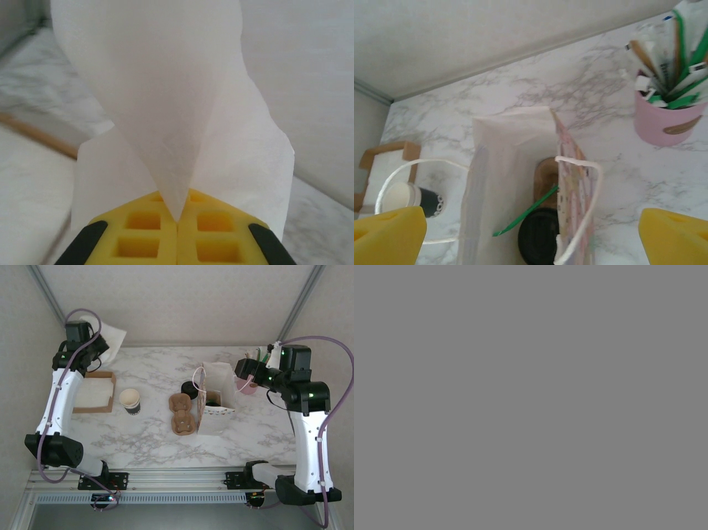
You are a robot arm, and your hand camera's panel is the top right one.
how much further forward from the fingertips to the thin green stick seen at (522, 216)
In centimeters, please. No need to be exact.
Approximately 19 cm
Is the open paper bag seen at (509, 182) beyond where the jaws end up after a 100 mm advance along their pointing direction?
Yes
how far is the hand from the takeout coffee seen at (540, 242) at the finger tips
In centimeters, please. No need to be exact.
Approximately 26 cm
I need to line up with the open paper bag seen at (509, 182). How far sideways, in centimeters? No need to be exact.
4 cm left
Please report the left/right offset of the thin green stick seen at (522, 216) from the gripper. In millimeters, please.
15 mm left
